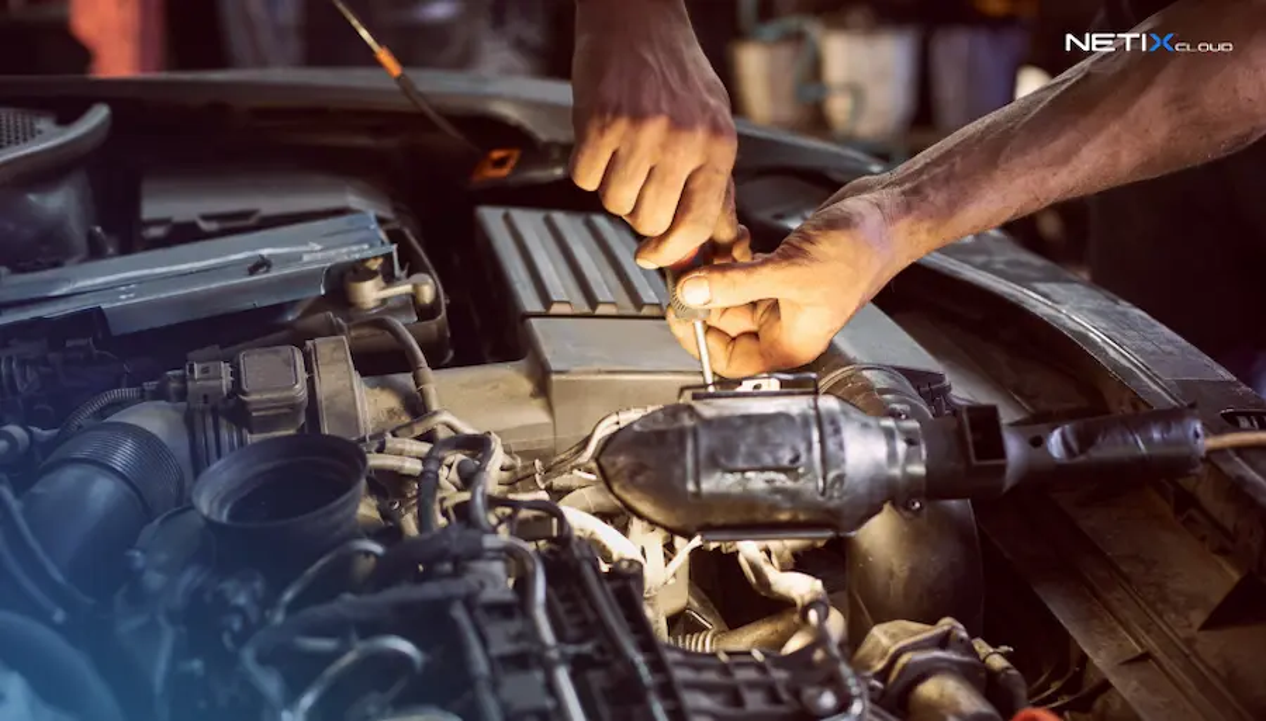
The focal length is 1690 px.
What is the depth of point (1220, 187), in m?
1.769
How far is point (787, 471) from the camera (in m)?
0.972
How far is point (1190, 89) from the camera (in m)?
1.232
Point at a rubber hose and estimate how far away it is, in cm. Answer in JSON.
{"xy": [414, 359], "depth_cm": 119.1}
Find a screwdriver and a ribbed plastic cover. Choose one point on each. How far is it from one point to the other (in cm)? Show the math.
Screwdriver: pixel (692, 315), depth ≈ 117.6 cm
Ribbed plastic cover: pixel (571, 263), depth ≈ 138.1 cm
Offset across the image ≈ 10.3 cm
Depth offset = 138.1 - 117.6 = 20.5 cm
Total distance = √(offset across the image² + depth offset²) = √(10.3² + 20.5²) = 22.9 cm
